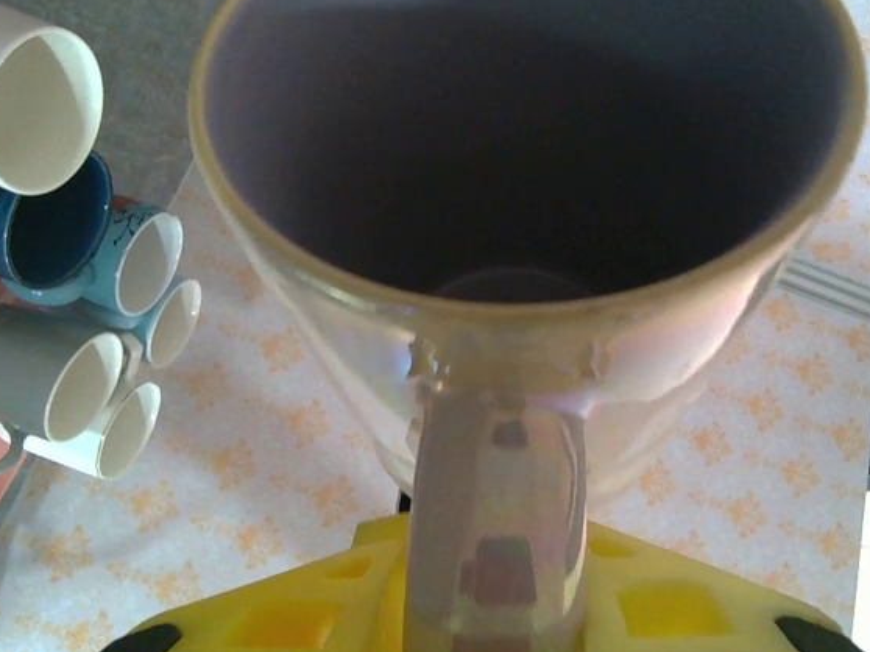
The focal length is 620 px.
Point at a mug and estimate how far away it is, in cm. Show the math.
Pixel: (41, 89)
Endpoints: (40, 21), (40, 194)
Span in pixels = 194 - 21 = 173 px
Real span: about 8.2 cm
Depth = focal length * real span / span in pixels = 620 * 8.2 / 173 = 29.4 cm
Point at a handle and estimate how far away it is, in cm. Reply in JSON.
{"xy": [498, 526], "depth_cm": 6.2}
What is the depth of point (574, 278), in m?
0.158
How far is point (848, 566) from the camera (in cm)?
76.9
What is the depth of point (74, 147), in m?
0.326
